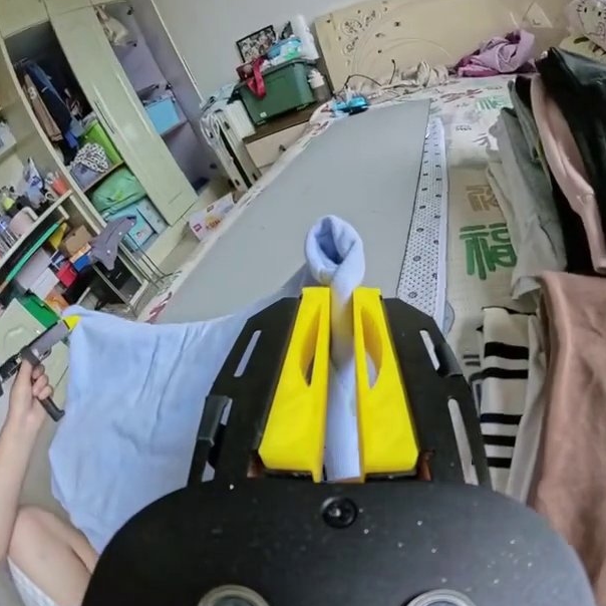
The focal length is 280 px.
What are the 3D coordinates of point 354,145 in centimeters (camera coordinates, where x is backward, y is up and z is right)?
(-71.5, 43.9, 13.4)

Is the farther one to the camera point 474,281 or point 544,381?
point 474,281

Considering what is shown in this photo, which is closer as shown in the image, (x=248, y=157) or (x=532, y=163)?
(x=532, y=163)

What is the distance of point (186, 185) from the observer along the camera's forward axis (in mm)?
2094

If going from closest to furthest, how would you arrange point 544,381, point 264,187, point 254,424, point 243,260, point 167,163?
point 254,424 → point 544,381 → point 243,260 → point 264,187 → point 167,163

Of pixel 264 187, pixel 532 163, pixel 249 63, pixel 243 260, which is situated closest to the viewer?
pixel 532 163

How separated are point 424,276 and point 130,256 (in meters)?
1.953

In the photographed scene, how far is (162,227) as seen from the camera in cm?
201.6

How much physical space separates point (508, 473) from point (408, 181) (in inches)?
18.41

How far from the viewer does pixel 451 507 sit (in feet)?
0.136

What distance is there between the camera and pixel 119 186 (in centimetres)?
167.2

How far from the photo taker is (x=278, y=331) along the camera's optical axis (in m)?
0.097

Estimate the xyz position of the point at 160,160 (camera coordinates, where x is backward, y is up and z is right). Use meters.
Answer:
(-1.875, 1.052, -1.113)

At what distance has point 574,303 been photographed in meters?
0.144

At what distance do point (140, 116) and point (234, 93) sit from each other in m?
0.785

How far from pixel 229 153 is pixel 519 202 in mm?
1832

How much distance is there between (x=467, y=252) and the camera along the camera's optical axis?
0.987 ft

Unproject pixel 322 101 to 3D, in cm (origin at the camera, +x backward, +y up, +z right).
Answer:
(-144.8, 119.5, 8.0)

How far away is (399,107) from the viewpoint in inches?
35.02

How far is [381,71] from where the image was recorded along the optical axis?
4.199 feet

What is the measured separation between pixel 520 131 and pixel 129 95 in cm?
240.4

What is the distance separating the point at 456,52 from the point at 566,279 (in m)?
1.771

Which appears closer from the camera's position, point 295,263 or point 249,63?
point 295,263
